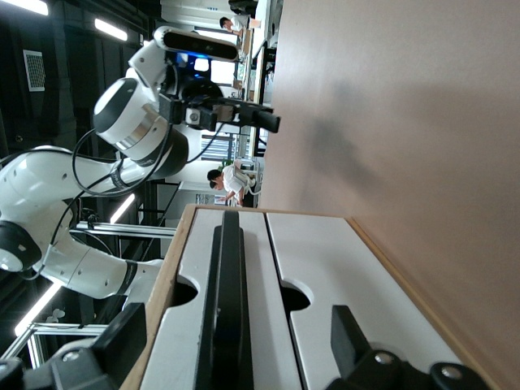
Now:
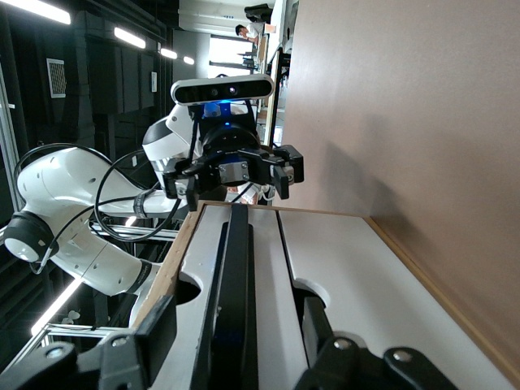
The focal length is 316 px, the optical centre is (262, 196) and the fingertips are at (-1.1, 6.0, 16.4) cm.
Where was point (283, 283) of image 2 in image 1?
[271, 283]
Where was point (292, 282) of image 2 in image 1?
[279, 281]
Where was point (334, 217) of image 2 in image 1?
[318, 218]
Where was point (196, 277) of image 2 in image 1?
[192, 279]
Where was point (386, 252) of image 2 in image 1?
[364, 251]
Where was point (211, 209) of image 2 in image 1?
[203, 212]
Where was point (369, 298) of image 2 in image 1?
[348, 295]
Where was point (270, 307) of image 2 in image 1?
[261, 305]
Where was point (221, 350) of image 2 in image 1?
[220, 344]
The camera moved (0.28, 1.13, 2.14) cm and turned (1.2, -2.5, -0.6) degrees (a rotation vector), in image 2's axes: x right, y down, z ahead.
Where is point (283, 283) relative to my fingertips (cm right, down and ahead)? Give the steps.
Match in image 1: (271, 283)
Lens distortion: small
Corrected for the turn = (271, 283) rotated by (-1.2, 2.5, 0.6) degrees = (284, 291)
Shift in y = 291 − 283 = 8 px, too small to triangulate
Depth ≈ 21.3 cm
Right of the camera = (x − centre x) × depth / focal length = (283 − 262) × 21.3 / 316 = 1.4 cm
Down from the camera = (y − centre y) × depth / focal length = (283 − 196) × 21.3 / 316 = 5.9 cm
Offset = (right, down, depth) − fingertips = (1.4, 5.9, 21.3) − (-1.1, 6.0, 16.4) = (2.5, -0.1, 4.9) cm
Between the fingers? no
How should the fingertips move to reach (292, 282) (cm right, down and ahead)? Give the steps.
Match in image 1: (279, 281)
Lens distortion: small
Corrected for the turn = (279, 281) rotated by (-1.2, 2.5, 0.6) degrees = (292, 289)
Shift in y = 289 − 282 = 7 px, too small to triangulate
Depth ≈ 22.3 cm
Right of the camera = (x − centre x) × depth / focal length = (292 − 262) × 22.3 / 316 = 2.1 cm
Down from the camera = (y − centre y) × depth / focal length = (282 − 196) × 22.3 / 316 = 6.1 cm
Offset = (right, down, depth) − fingertips = (2.1, 6.1, 22.3) − (-1.1, 6.0, 16.4) = (3.2, 0.1, 5.9) cm
Between the fingers? no
